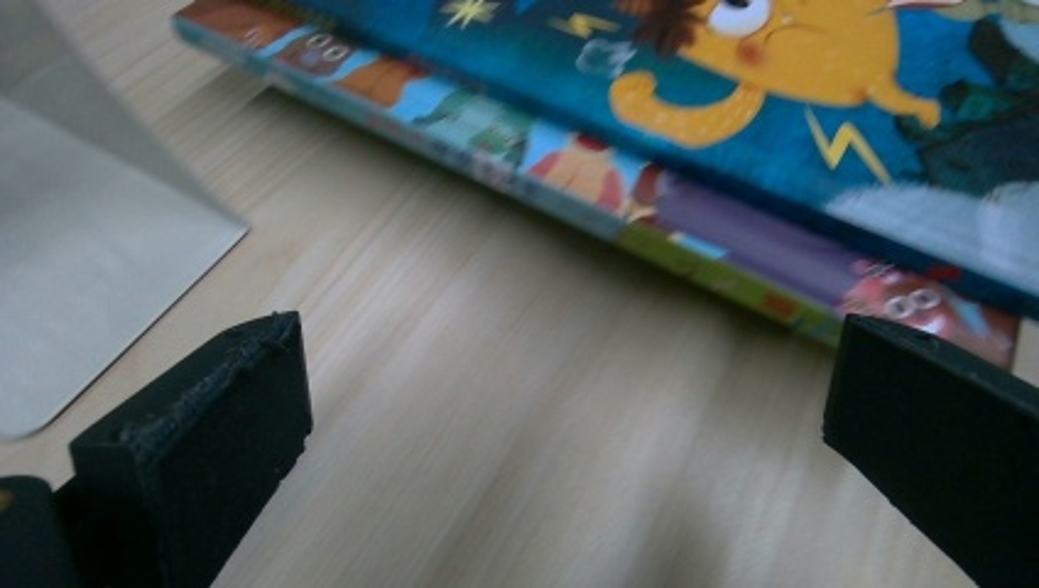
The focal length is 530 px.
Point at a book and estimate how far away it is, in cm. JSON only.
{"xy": [741, 251], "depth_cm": 12.4}
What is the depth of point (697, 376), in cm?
14.7
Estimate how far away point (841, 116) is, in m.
0.138
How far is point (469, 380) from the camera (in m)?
0.148
